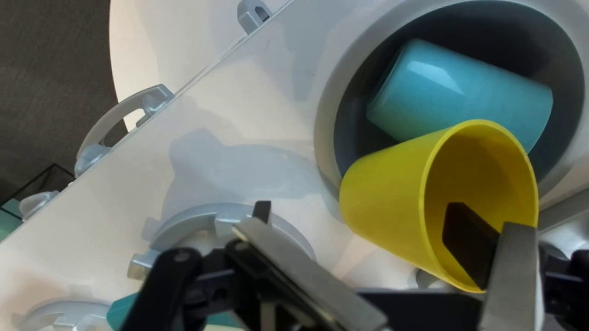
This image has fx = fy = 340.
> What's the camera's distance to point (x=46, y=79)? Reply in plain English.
Somewhere near 52.9 inches.
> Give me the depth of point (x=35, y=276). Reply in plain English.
Depth: 10.4 inches.
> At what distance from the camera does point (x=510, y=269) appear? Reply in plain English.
Somewhere near 3.8 inches.
